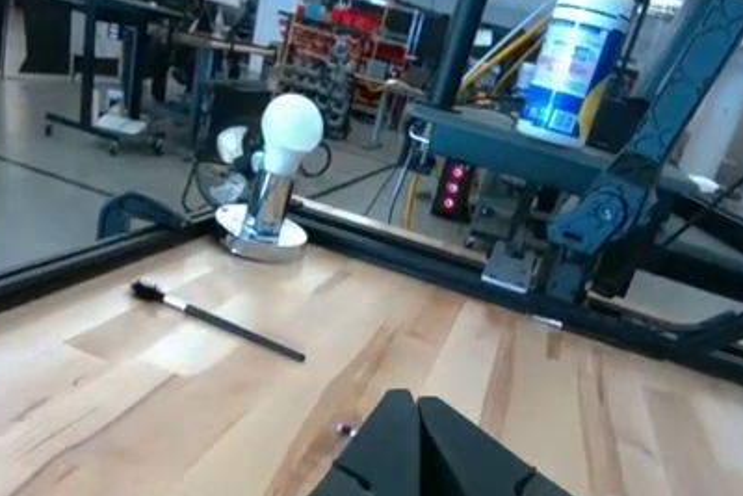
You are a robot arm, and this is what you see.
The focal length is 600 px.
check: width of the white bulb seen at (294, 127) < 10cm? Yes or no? Yes.
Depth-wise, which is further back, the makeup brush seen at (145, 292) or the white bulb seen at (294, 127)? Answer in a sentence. Of the two, the makeup brush seen at (145, 292) and the white bulb seen at (294, 127), the farther is the white bulb.
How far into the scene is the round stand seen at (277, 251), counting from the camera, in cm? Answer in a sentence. The round stand seen at (277, 251) sits 59.4cm from the camera.
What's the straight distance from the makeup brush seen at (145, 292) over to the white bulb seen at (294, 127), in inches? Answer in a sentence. The makeup brush seen at (145, 292) and the white bulb seen at (294, 127) are 8.4in apart.
